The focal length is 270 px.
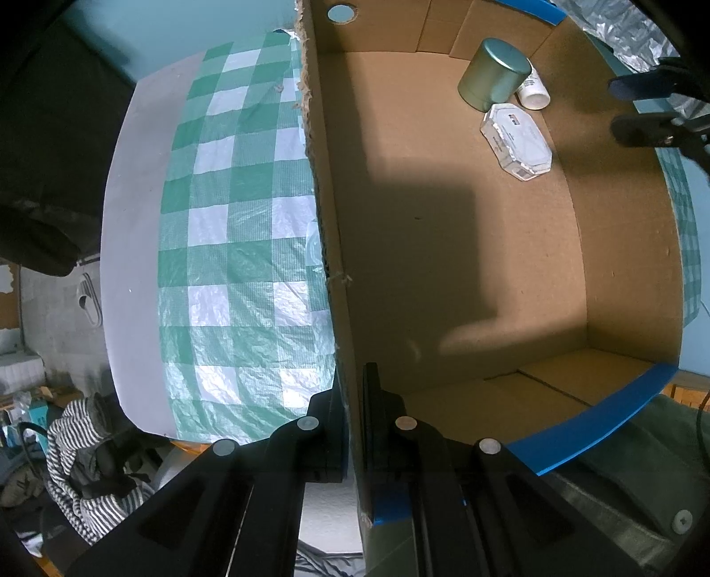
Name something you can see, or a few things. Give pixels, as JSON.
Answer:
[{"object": "cardboard box", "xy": [332, 248]}]

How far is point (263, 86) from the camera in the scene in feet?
0.569

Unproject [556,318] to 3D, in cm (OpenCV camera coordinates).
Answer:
(17.0, 1.7, 18.2)

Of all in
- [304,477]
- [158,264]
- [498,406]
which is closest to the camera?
[304,477]

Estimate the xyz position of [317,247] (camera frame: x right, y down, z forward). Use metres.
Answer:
(-0.024, -0.034, 0.178)

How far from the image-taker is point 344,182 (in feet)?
0.575

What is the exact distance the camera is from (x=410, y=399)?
0.552ft

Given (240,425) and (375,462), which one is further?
(240,425)

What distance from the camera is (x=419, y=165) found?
17.6 cm

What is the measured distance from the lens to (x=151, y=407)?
7.02 inches

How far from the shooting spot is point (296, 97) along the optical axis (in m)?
0.175

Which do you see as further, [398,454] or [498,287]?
[498,287]

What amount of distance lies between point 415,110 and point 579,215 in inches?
6.82

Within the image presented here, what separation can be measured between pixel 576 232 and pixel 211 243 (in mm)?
308

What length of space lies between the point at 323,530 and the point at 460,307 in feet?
0.786

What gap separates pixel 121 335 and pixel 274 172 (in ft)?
0.642

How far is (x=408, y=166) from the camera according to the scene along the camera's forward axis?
17.6 centimetres

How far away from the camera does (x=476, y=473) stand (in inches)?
2.36
